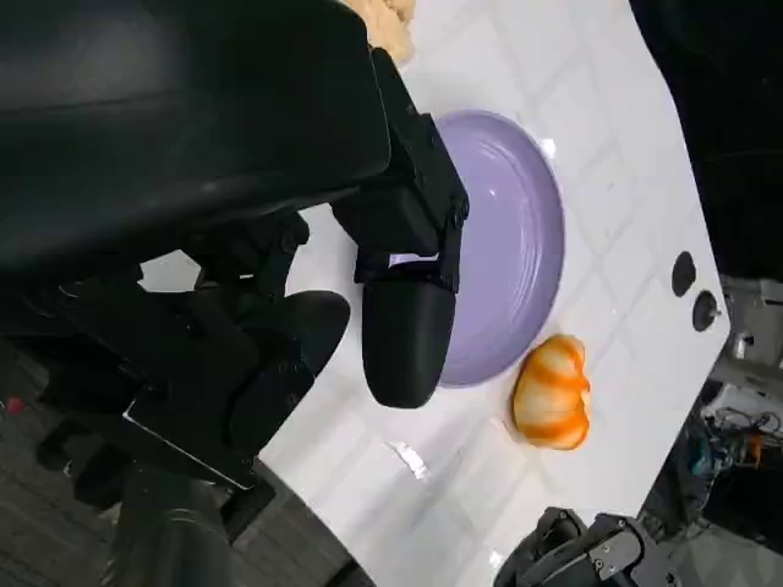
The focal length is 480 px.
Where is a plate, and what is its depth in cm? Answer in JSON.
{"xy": [512, 235], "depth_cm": 39.6}
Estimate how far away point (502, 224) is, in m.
0.388
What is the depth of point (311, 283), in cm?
29.8
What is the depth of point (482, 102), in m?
0.366
